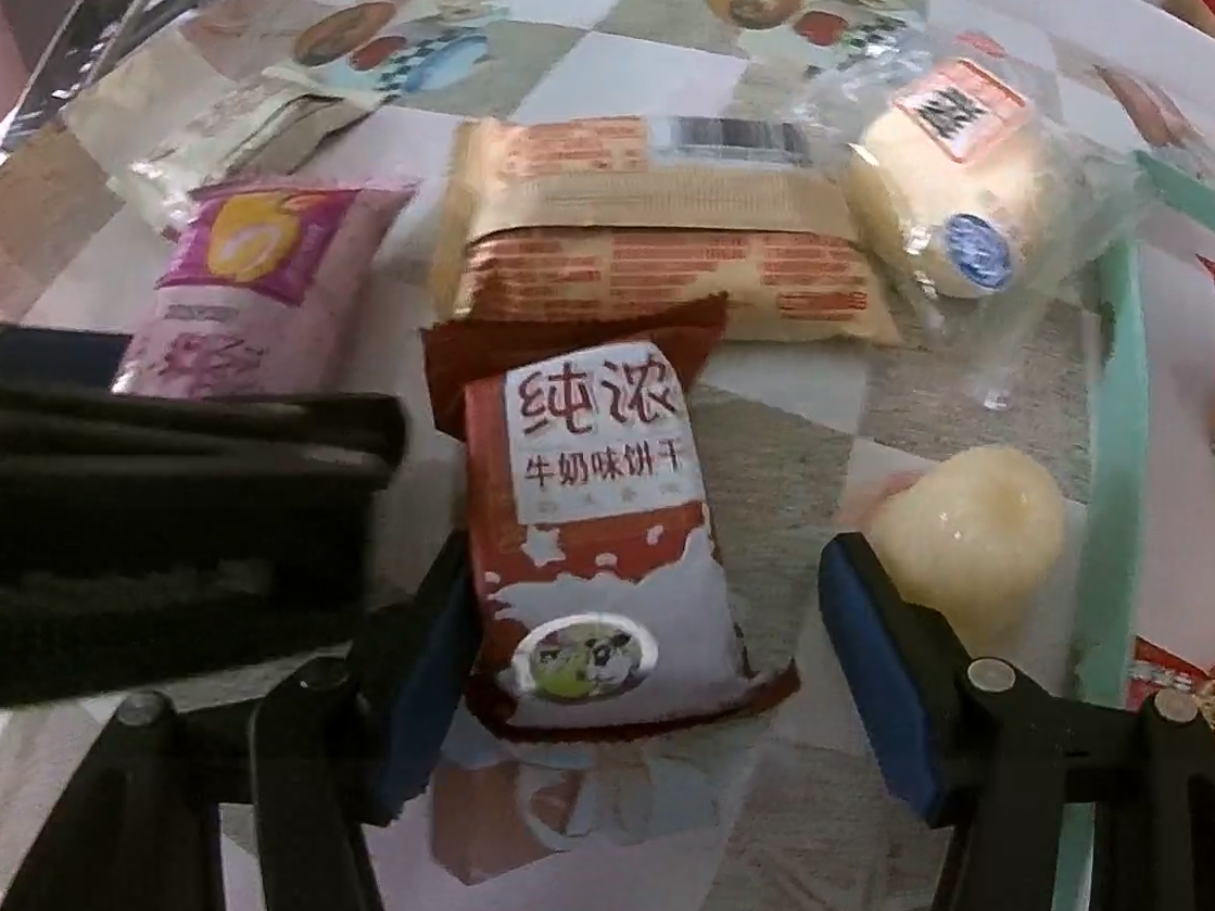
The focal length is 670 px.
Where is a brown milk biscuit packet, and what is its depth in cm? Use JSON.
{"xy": [587, 218], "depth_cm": 13.0}
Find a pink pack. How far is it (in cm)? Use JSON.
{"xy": [262, 282], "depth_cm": 11.9}
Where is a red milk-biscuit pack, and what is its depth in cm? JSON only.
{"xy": [612, 635], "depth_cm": 9.5}
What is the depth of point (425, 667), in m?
0.08
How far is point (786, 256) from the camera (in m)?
0.13
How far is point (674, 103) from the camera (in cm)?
20.5
